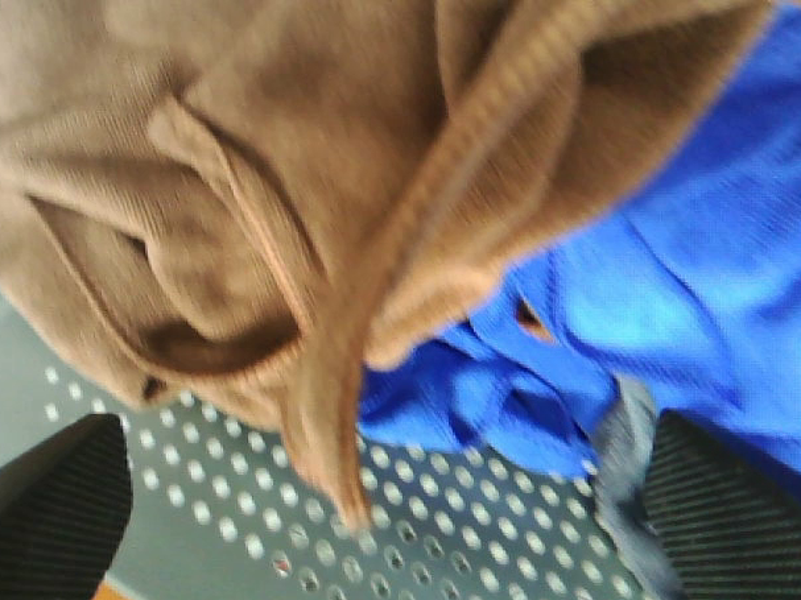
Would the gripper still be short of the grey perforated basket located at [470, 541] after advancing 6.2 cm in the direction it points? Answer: yes
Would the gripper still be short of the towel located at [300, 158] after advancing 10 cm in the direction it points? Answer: no
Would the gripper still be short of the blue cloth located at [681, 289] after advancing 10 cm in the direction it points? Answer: no
